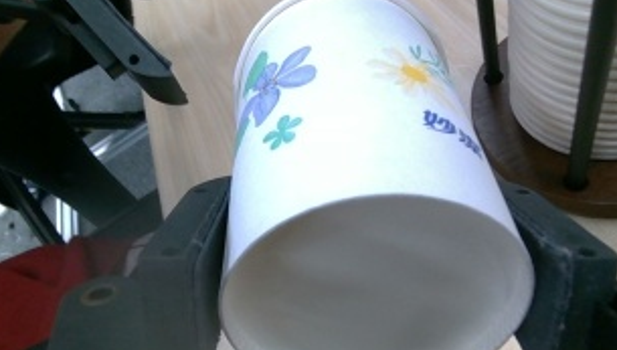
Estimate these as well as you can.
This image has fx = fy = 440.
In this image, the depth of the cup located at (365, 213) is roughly 57 mm.
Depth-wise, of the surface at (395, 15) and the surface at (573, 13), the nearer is the surface at (395, 15).
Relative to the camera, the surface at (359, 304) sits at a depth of 68 mm.
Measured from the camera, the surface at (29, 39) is 380 mm away.
